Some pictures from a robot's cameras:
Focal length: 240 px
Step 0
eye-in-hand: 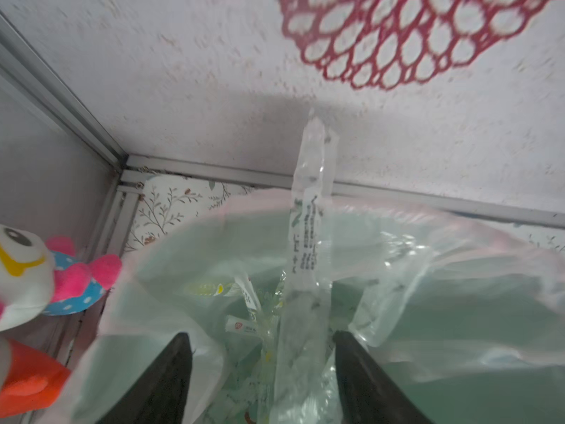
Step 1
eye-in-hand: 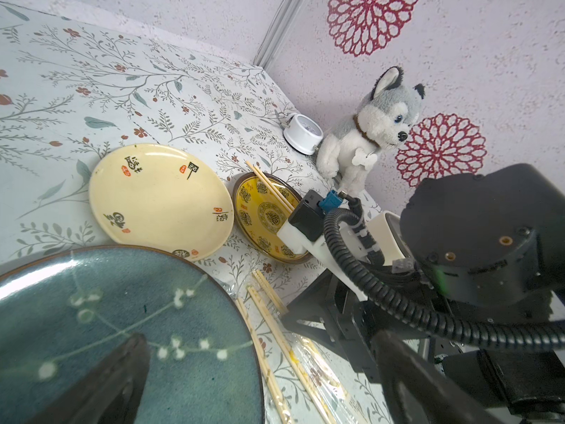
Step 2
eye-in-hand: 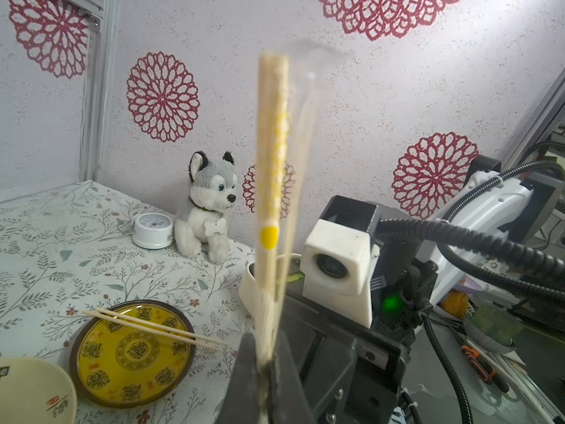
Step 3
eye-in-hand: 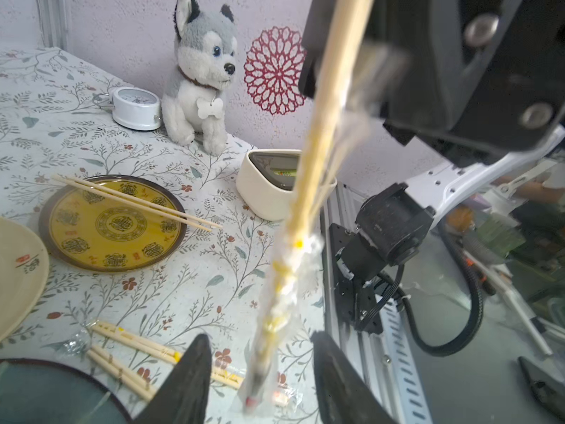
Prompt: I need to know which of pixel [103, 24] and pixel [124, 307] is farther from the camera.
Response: pixel [103, 24]

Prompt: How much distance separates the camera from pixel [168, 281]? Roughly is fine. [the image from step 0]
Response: ~11 cm

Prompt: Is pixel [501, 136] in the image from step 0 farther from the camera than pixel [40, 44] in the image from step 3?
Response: no

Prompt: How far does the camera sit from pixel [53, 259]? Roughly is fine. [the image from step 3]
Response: ~23 cm

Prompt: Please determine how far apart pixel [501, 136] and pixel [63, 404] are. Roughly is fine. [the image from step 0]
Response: ~43 cm

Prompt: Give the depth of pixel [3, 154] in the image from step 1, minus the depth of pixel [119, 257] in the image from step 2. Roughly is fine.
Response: -26 cm

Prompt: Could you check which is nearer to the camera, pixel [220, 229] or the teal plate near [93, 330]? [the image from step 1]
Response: the teal plate near [93, 330]

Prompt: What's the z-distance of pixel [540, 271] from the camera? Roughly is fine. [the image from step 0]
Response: ~10 cm

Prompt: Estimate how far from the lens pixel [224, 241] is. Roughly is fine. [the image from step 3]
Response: ~34 cm

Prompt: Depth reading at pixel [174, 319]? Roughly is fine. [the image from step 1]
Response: ~19 cm

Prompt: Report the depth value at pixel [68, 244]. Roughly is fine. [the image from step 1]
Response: ~19 cm

